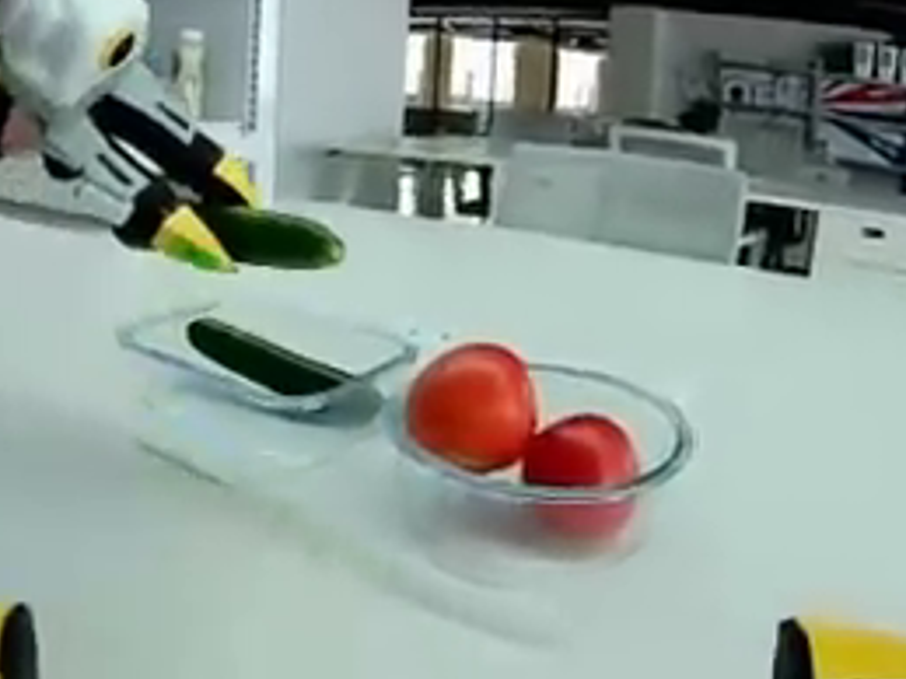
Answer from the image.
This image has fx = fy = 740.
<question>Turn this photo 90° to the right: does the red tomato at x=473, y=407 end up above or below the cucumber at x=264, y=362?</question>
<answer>below</answer>
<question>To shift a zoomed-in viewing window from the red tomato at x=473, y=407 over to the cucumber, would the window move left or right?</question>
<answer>left</answer>
